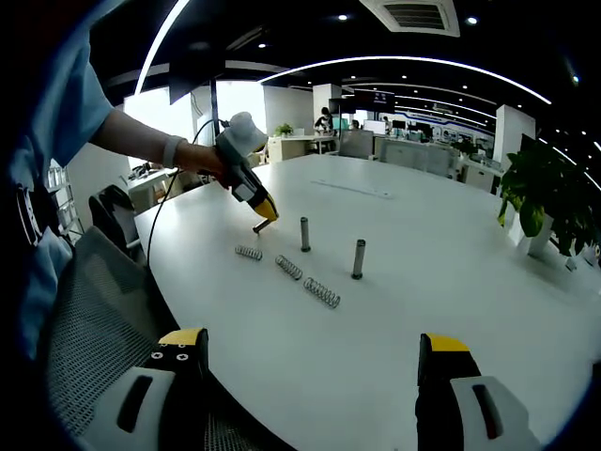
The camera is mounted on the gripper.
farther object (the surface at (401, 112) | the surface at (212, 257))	The surface at (401, 112)
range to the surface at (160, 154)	23.9 cm
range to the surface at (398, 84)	353.1 cm
